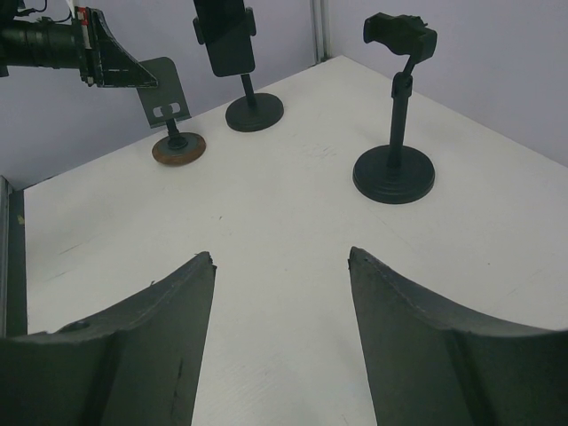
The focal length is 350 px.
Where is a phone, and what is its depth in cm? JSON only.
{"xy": [224, 21], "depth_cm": 49.7}
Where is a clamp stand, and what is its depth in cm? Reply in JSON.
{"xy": [178, 148], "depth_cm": 60.2}
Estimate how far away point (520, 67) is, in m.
0.463
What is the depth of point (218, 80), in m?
0.754
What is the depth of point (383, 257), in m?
0.412
